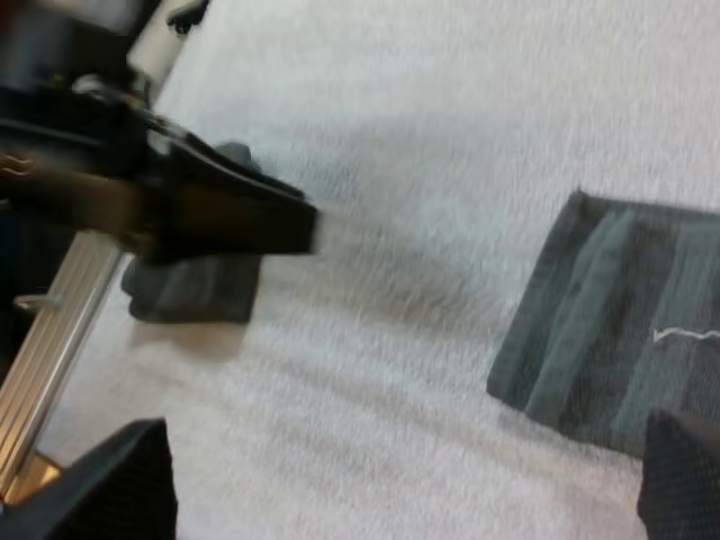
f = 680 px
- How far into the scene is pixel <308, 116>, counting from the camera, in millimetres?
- 569mm
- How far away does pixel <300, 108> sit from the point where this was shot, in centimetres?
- 57.8cm
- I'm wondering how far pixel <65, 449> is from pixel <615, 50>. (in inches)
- 21.7in
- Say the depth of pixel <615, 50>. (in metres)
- 0.429m
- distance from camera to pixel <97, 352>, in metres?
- 0.637m
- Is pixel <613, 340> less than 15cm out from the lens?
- No
